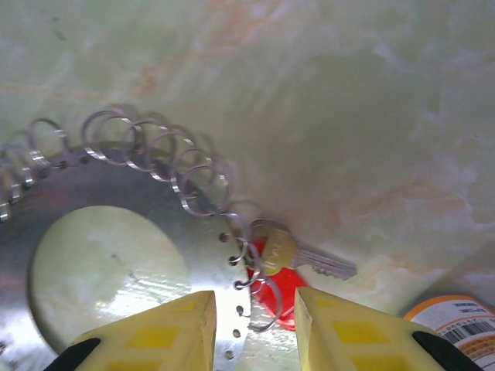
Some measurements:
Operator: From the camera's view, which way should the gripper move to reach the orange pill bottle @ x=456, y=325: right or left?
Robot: Right
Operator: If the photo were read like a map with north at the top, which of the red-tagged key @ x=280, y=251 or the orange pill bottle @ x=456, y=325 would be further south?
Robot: The orange pill bottle
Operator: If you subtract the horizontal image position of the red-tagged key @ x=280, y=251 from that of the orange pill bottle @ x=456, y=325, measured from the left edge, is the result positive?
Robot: Yes
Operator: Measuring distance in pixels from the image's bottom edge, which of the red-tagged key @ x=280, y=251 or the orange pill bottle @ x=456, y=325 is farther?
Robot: The red-tagged key
